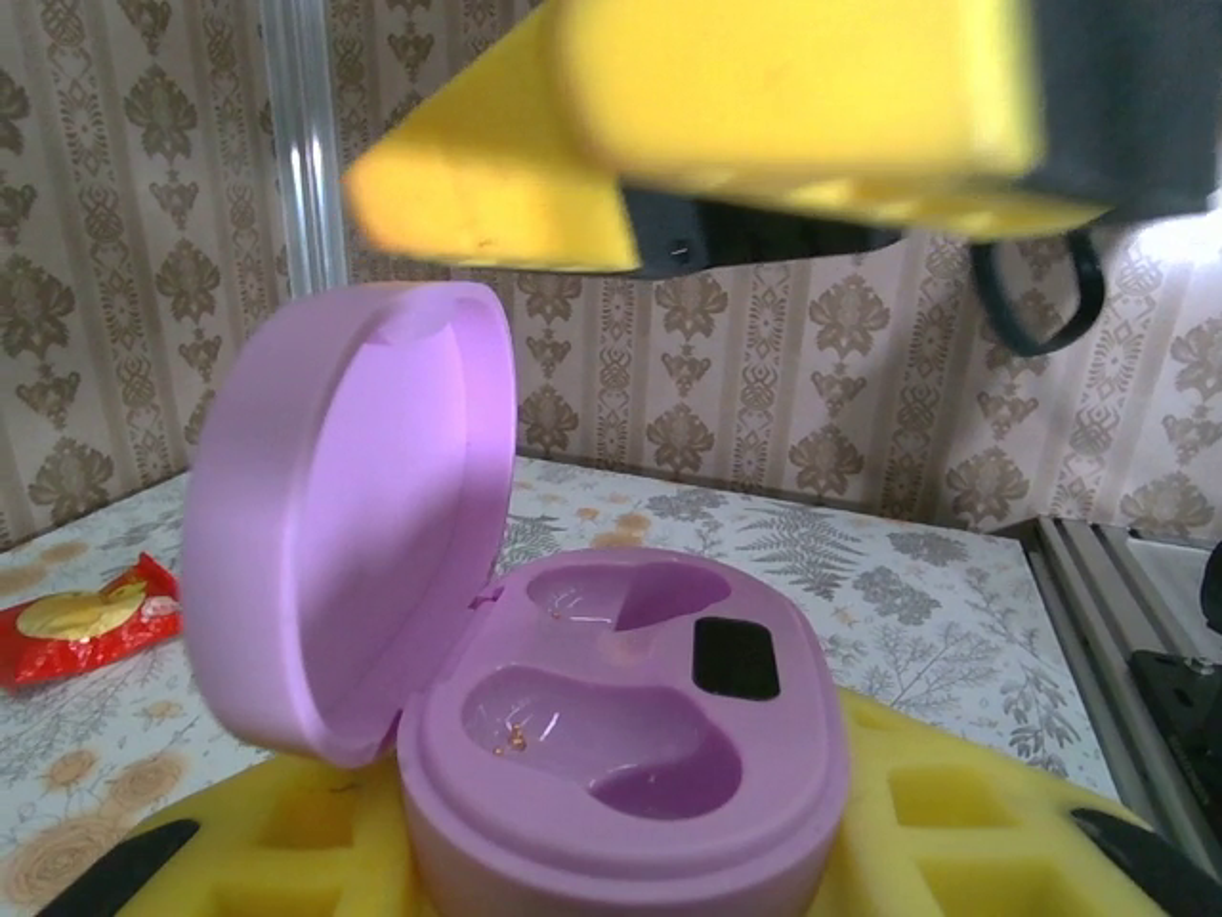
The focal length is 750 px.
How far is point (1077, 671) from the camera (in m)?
0.450
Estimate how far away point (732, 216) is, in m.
0.164
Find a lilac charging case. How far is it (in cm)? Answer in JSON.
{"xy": [613, 726], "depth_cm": 6.8}
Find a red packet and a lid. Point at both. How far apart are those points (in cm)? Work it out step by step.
Red packet: pixel (62, 635), depth: about 39.9 cm
Lid: pixel (350, 486), depth: about 6.9 cm
Difference in the image plane: about 29.2 cm
Depth difference = 39.9 - 6.9 = 33.0 cm
Distance = sqrt(difference in the image plane^2 + depth difference^2) = sqrt(29.2^2 + 33.0^2) = 44.1 cm
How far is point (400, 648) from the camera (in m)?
0.077
